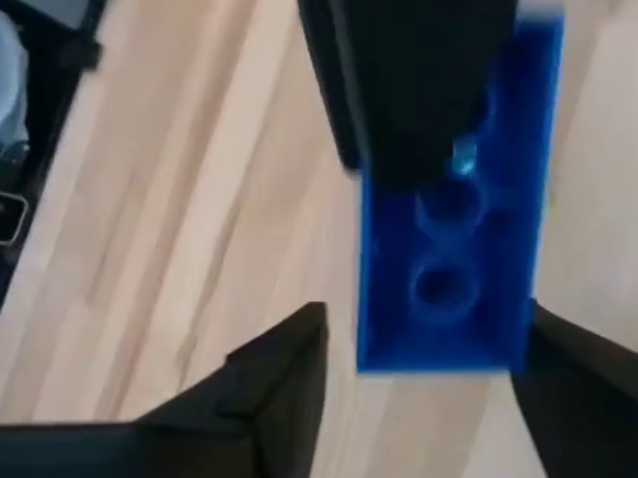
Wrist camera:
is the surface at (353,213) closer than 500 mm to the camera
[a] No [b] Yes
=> b
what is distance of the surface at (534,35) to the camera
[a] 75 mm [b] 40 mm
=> a
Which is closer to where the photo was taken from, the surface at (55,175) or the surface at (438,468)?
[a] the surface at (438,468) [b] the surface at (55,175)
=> a
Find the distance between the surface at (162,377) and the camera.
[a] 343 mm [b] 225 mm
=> a
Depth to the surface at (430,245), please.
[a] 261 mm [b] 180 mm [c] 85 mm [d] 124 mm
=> c
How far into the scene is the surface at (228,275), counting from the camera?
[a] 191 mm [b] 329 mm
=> b
